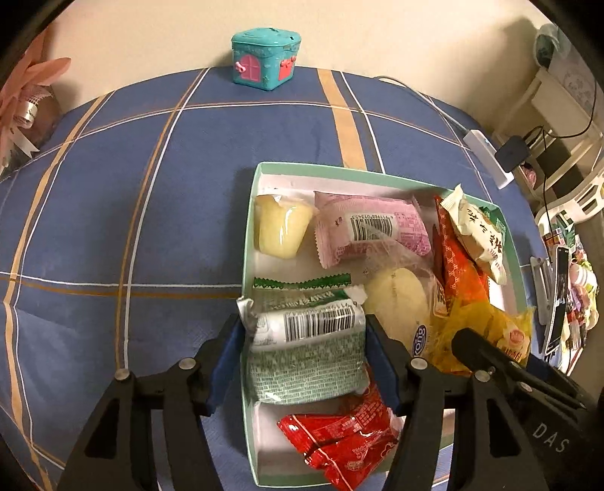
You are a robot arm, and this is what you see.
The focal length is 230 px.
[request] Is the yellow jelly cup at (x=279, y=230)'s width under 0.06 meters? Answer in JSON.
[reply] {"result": true}
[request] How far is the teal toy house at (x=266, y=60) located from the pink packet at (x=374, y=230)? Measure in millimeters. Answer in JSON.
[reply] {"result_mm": 254}
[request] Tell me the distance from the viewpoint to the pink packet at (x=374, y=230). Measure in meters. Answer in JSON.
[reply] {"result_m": 0.148}
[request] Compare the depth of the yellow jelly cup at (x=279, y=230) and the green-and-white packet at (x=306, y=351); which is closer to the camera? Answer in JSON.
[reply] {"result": "green-and-white packet"}
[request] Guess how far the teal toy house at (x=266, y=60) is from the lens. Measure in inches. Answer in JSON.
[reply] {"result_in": 8.2}
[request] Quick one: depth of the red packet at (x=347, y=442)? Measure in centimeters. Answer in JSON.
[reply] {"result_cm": 9.1}
